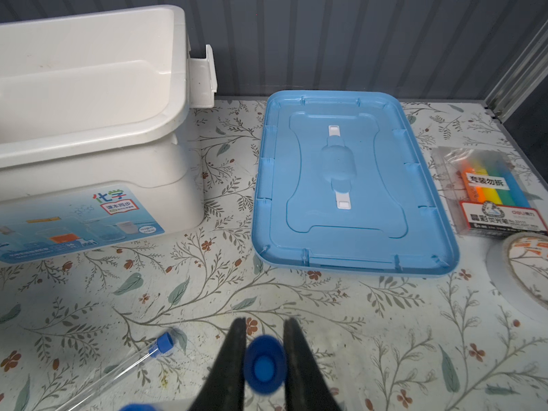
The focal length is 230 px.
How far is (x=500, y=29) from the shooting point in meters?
0.397

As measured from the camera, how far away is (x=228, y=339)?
0.079 meters

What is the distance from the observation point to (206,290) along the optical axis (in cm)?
26.5

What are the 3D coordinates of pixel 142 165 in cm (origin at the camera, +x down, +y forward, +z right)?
(-3.1, 18.8, -11.0)

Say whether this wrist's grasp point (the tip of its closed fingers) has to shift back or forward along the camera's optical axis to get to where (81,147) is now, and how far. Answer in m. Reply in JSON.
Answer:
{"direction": "forward", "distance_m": 0.053}

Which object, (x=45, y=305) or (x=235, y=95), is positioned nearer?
(x=45, y=305)

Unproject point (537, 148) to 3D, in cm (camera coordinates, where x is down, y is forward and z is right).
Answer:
(-9.6, 42.7, 46.9)

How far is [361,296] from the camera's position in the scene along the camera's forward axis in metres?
0.263

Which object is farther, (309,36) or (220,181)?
(309,36)

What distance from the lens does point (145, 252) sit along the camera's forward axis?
0.289 m

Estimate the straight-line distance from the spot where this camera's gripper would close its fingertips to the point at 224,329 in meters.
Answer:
0.173

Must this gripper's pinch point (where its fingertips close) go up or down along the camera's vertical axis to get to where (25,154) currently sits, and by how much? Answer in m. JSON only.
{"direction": "up", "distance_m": 0.080}

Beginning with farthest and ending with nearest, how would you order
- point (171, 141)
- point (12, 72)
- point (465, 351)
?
1. point (12, 72)
2. point (465, 351)
3. point (171, 141)

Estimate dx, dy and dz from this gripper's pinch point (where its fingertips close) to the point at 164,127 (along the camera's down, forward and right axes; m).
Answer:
(-0.100, 0.063, -0.072)

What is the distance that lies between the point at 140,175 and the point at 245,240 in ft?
0.476

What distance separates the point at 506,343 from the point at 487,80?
0.463 metres

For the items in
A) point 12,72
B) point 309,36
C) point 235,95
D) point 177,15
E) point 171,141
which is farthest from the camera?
point 235,95

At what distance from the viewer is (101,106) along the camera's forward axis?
1.082 feet

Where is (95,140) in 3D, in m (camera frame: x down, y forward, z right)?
(-0.041, 0.148, -0.119)

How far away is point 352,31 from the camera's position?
1.324 feet

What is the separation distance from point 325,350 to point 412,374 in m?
0.082

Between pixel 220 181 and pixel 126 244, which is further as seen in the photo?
pixel 220 181

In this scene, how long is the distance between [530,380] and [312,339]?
0.199m

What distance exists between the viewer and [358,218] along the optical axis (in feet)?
1.016

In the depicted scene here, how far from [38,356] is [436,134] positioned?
60.8cm

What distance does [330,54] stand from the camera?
0.434 m

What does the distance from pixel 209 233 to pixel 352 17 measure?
0.406m
